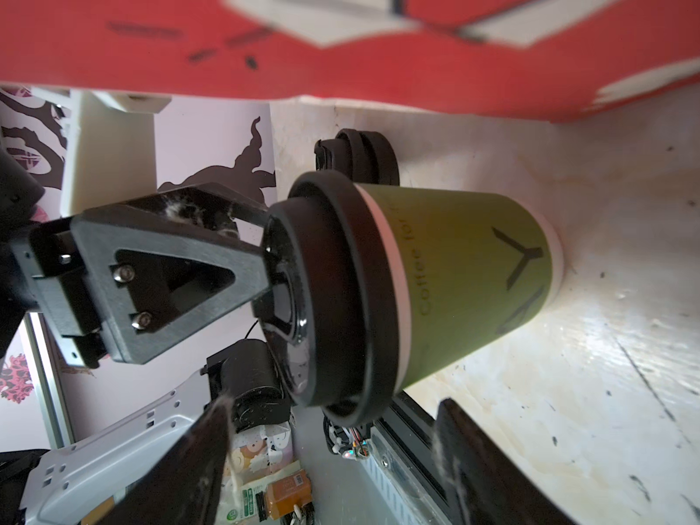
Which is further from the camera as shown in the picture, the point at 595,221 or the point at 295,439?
the point at 295,439

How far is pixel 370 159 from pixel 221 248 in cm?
15.1

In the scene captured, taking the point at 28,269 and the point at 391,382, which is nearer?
the point at 391,382

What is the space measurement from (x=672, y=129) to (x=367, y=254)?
0.111m

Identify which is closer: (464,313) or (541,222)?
(464,313)

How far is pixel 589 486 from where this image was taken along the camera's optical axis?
5.72 inches

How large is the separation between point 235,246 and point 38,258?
0.081 m

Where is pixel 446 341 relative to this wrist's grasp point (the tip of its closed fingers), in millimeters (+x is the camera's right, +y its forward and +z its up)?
(38, 3, 23)

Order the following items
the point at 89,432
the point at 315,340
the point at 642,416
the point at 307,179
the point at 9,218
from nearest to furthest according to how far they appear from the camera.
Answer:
1. the point at 315,340
2. the point at 307,179
3. the point at 642,416
4. the point at 9,218
5. the point at 89,432

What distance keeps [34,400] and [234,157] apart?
56.9cm

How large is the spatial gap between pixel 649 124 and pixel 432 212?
80mm

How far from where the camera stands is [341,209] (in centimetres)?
8.6

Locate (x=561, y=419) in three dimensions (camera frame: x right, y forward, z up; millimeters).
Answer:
(100, 151, -70)

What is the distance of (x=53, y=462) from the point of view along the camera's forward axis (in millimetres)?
308

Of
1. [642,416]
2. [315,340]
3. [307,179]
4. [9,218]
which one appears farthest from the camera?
[9,218]

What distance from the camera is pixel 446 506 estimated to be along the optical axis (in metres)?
0.236

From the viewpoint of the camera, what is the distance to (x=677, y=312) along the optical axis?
0.363ft

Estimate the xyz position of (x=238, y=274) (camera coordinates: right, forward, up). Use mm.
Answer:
(-45, 115, -4)

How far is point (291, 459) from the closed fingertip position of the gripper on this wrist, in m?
0.726

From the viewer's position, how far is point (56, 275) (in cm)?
11.4

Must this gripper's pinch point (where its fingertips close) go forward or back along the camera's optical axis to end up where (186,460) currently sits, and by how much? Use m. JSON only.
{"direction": "back", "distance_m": 0.025}

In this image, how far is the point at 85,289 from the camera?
0.400 feet

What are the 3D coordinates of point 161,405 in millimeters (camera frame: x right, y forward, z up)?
(-212, 322, -149)

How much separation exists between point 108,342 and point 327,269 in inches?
4.76

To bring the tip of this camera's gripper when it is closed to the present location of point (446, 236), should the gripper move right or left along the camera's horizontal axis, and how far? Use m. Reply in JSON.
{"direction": "right", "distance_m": 0.040}

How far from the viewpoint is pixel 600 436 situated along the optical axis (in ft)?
0.452

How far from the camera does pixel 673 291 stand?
11.0cm
